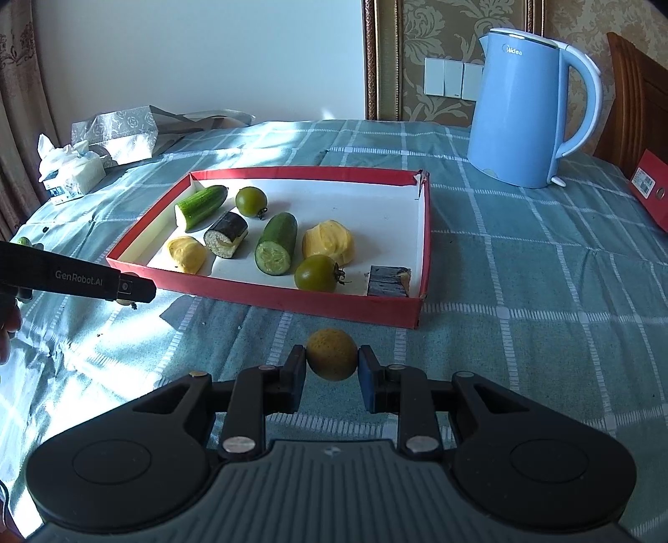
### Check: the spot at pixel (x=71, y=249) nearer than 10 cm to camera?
no

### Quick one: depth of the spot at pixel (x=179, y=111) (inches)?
approximately 29.4 in

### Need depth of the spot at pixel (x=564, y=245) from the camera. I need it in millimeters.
approximately 281 mm

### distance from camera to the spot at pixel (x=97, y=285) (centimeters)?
approximately 13.4 cm

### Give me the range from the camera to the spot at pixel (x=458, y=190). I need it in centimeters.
approximately 37.6 cm

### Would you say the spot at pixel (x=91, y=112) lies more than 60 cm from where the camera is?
yes

